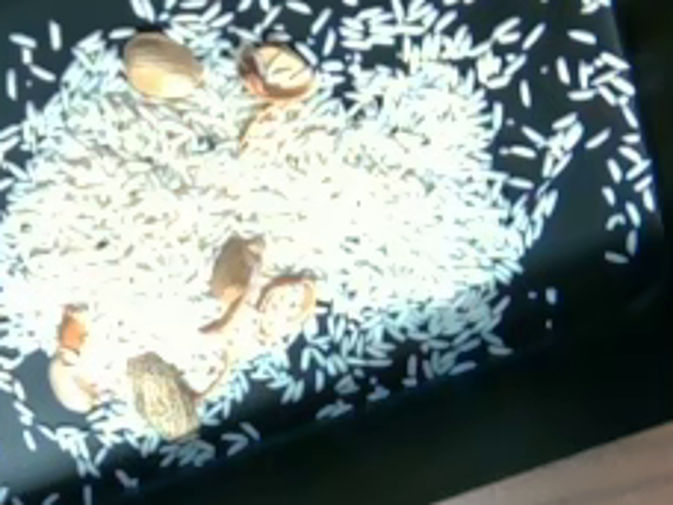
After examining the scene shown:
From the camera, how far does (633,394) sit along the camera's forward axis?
0.26m

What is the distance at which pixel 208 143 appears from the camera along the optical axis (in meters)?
0.24

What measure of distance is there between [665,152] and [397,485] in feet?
0.35

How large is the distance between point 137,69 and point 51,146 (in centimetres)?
2.8

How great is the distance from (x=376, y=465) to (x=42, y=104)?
0.13 m

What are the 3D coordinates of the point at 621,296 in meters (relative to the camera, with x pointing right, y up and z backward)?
(0.073, -0.013, -0.280)

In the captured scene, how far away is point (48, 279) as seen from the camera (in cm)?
24.2

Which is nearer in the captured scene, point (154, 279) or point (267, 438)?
point (154, 279)

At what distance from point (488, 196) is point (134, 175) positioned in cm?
9.1

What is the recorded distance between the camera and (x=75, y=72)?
0.23 metres

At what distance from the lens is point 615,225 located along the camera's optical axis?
0.27 metres

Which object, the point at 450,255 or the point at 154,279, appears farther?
the point at 450,255

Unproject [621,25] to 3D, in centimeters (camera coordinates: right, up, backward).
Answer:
(6.5, 5.4, -25.8)

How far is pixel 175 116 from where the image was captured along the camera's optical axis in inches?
9.31

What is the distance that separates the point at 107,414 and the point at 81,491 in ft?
0.09

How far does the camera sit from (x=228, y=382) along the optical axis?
10.33 inches

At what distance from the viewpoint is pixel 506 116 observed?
0.849ft

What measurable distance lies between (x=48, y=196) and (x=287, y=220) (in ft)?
0.20

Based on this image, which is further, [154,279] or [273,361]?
[273,361]

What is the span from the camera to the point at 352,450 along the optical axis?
265 mm

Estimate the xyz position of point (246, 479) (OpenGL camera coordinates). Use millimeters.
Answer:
(-24, -62, -263)
